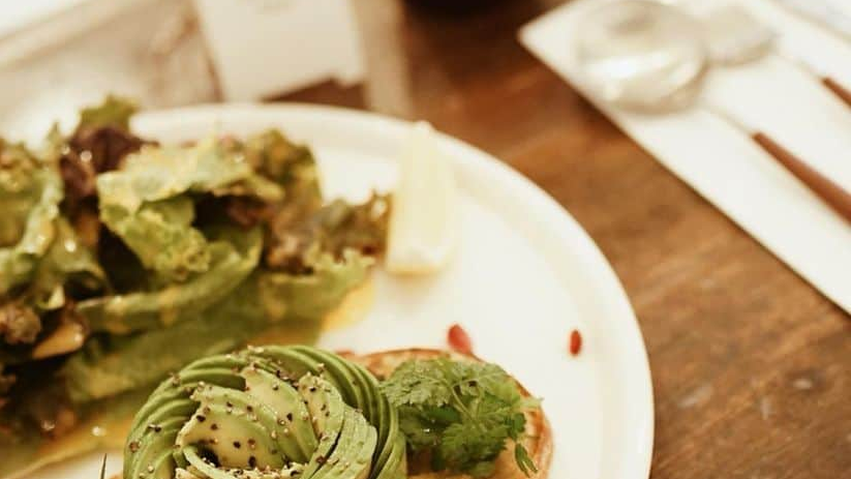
I need to know if the sliced avocado is closer than 10 inches to the camera. Yes or no?
No.
i need the depth for point x=769, y=396
I need it in inches. Answer in a sentence.
It's about 22.7 inches away.
I'm wondering how far the sliced avocado at x=287, y=475 is from point x=755, y=188. I need it in inches. Tell me briefly.
~7.6 inches
Check whether the distance from the camera to point x=697, y=443 is below 10 inches. Yes or no?
No.
Depth of point x=225, y=232 from the viewer? I need it in inches. Answer in a sentence.
It's roughly 24.8 inches from the lens.
